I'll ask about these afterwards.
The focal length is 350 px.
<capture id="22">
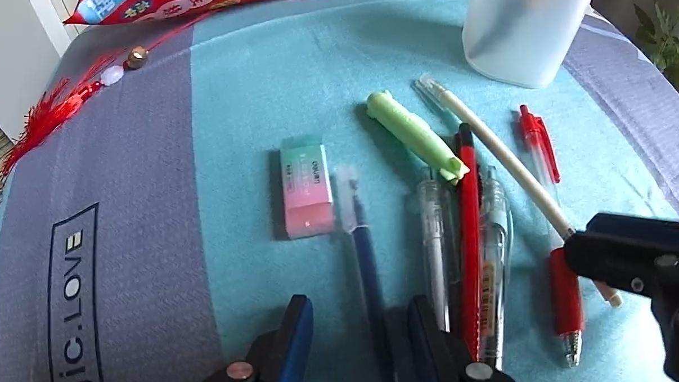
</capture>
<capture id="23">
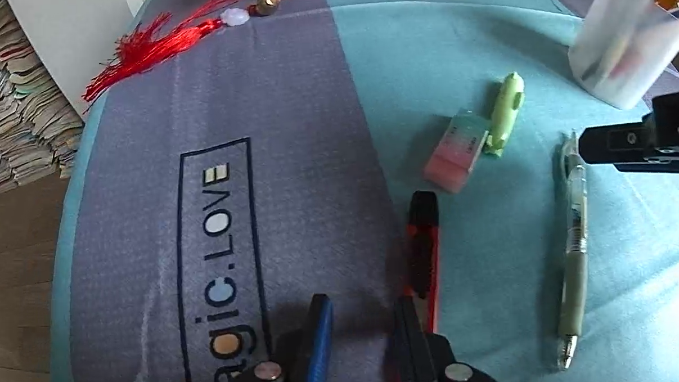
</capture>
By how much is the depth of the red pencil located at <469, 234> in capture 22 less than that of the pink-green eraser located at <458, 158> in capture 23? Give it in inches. 1.2 inches
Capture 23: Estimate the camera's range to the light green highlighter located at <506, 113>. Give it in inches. 6.9 inches
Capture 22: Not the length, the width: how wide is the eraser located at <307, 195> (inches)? 0.8 inches
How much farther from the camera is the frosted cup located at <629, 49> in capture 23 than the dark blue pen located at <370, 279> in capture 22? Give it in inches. 1.2 inches
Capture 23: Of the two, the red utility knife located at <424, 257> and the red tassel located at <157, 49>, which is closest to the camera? the red utility knife
